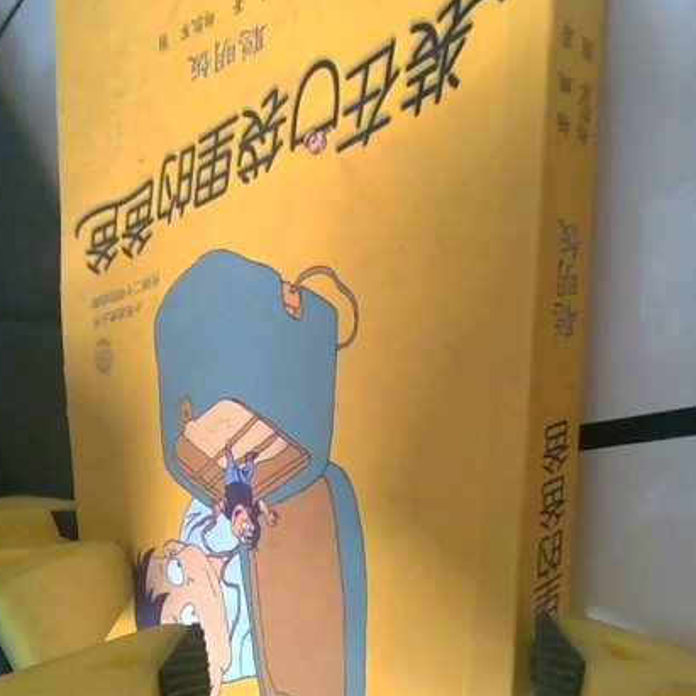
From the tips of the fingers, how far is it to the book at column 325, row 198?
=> 0.075 m
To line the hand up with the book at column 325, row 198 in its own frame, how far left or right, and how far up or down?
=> 0.007 m to the left, 0.053 m up
